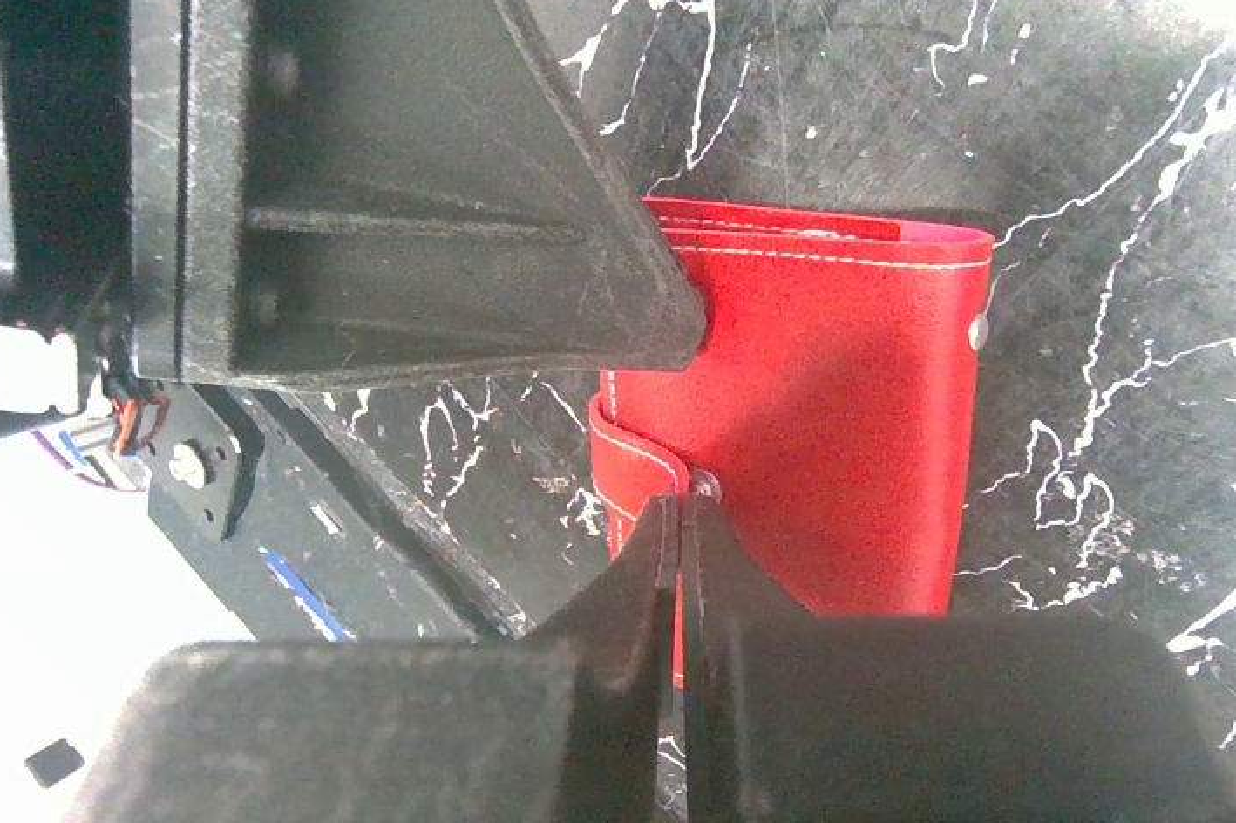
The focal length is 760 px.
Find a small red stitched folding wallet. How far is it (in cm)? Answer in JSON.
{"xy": [818, 408], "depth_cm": 13.8}
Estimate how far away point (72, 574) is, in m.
0.445
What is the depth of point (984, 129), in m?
0.123
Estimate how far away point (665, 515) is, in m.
0.126
